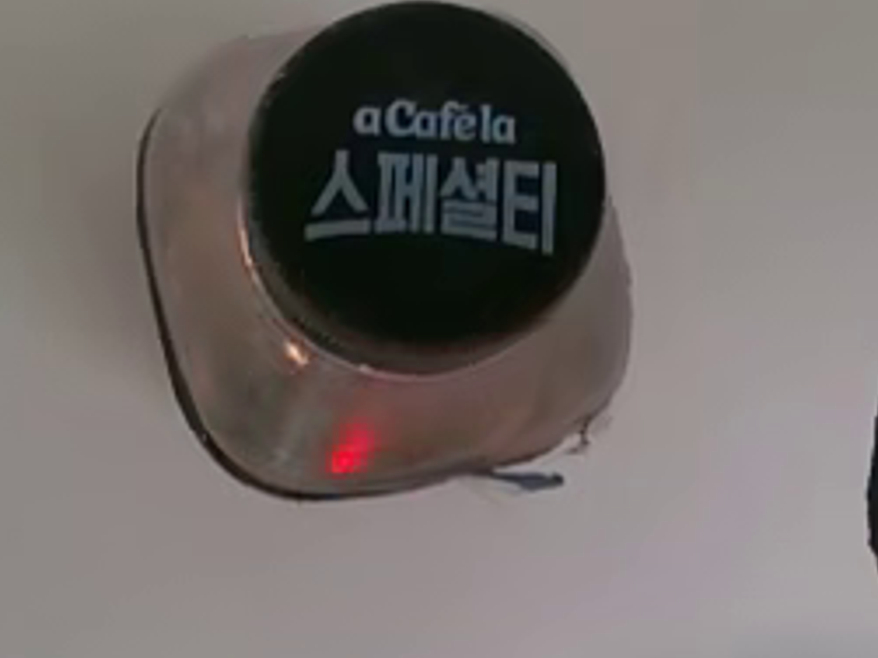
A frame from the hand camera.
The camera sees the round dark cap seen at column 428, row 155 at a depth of 14.5 cm.
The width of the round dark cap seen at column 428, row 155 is 3.8 cm.
